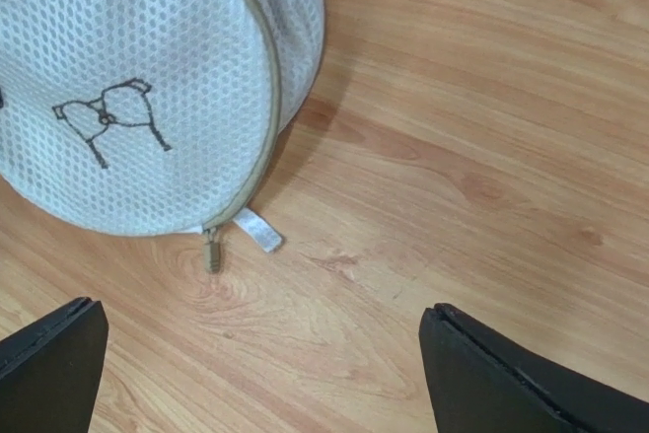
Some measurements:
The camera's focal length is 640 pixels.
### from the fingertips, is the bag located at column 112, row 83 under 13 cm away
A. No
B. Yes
A

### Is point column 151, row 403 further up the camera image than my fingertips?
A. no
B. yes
A

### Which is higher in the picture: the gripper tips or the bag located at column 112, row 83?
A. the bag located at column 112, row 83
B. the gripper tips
A

